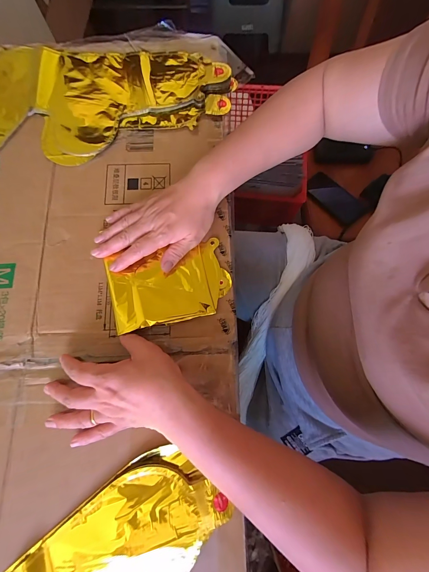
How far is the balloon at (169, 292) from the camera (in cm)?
34.0
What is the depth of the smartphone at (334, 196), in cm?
75.2
